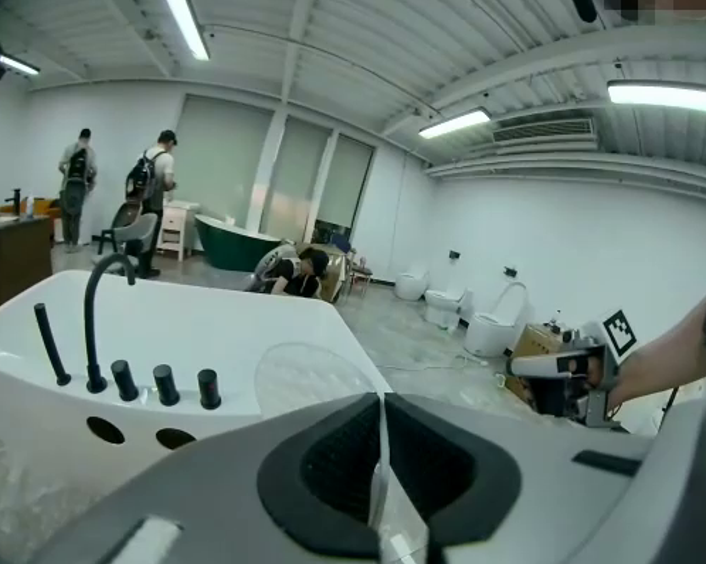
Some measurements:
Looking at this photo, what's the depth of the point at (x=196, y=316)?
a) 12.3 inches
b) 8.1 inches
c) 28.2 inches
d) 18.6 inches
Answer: c
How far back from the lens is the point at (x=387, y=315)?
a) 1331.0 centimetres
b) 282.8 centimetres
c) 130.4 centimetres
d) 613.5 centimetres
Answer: b
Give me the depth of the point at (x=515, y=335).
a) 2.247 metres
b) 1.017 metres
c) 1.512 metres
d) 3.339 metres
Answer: a
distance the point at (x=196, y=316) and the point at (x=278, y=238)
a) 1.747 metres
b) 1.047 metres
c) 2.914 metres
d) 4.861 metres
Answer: c
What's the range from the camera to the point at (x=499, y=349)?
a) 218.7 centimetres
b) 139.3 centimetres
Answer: a
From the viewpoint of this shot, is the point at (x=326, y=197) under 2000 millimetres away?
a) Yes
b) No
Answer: b
